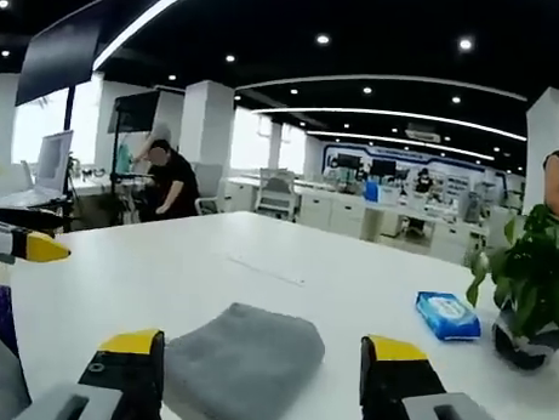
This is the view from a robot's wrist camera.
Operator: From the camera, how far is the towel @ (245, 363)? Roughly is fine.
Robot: 0.3 m
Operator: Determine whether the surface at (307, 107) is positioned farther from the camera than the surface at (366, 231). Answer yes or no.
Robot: yes
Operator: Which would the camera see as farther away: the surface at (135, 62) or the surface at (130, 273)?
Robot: the surface at (135, 62)
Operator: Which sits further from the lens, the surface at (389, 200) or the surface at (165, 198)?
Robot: the surface at (389, 200)
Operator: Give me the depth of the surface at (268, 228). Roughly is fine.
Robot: 1.1 m
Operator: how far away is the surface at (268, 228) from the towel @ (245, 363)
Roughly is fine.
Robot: 0.9 m
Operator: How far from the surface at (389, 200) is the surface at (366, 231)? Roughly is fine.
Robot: 0.5 m
